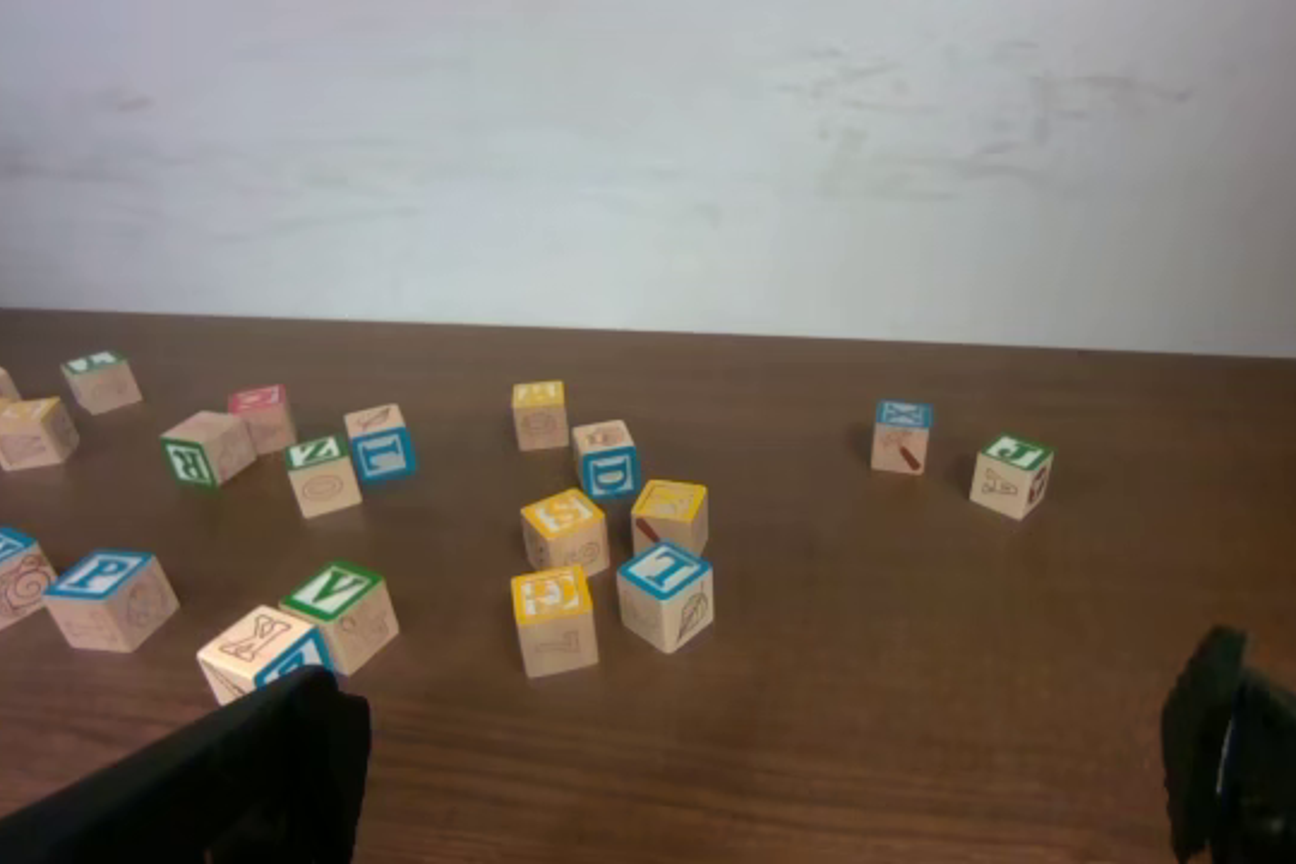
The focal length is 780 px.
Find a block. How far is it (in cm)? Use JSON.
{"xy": [111, 601], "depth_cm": 32.3}
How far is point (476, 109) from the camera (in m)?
0.570
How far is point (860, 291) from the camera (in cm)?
60.8
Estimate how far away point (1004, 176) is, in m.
0.553
